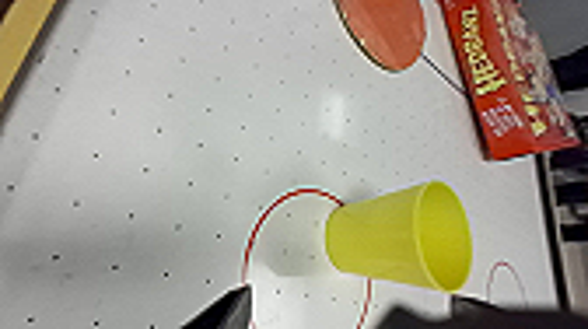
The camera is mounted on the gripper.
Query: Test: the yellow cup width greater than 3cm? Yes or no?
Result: yes
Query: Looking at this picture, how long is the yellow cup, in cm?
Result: around 10cm
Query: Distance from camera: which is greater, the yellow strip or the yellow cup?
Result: the yellow cup
